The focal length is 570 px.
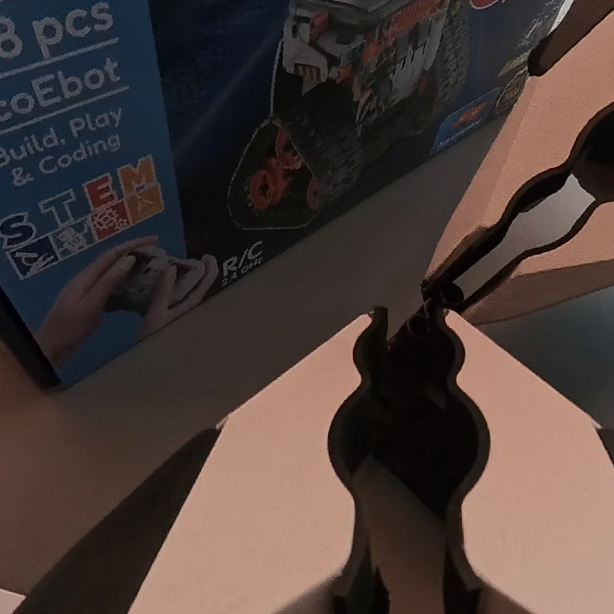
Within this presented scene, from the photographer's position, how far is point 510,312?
0.504ft

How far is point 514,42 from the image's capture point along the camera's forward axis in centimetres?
30.3

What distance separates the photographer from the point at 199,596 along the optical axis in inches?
2.67

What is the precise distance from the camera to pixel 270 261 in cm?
28.2

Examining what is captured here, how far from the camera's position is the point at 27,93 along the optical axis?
152mm

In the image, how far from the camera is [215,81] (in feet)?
0.61

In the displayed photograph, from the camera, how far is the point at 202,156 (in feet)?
0.66

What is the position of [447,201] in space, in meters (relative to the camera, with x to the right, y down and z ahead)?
(0.080, -0.055, 0.313)

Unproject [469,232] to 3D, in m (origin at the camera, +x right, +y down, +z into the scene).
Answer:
(0.045, -0.019, 0.153)

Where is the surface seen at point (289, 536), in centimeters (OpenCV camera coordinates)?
(-0.2, 3.1, 7.4)

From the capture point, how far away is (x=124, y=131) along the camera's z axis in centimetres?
17.5

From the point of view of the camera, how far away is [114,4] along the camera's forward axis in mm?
151
